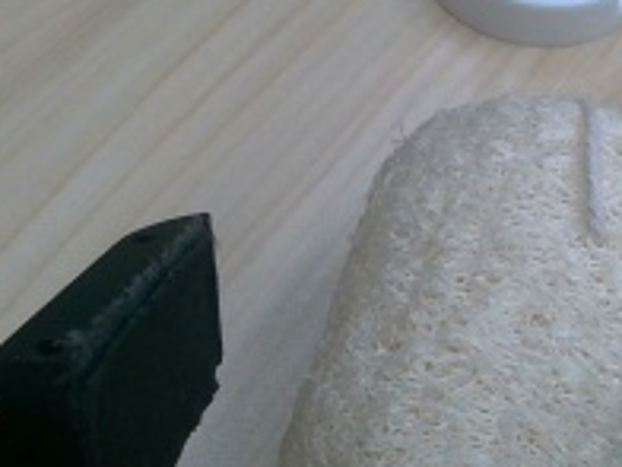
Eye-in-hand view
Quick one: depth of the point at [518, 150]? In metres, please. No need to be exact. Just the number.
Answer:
0.10
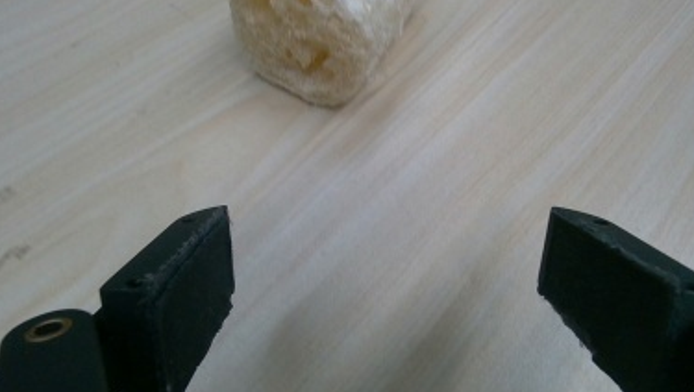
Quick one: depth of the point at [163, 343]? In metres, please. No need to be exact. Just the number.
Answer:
0.06
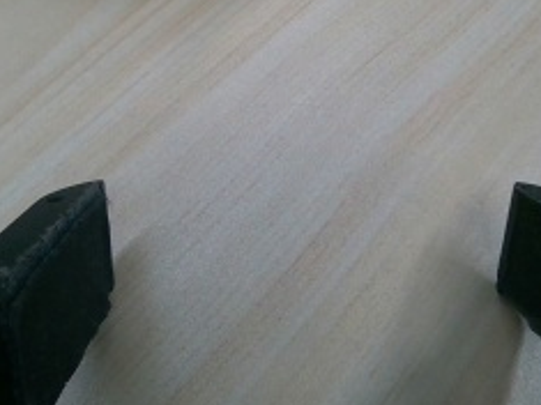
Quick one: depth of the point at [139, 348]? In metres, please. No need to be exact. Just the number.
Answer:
0.10
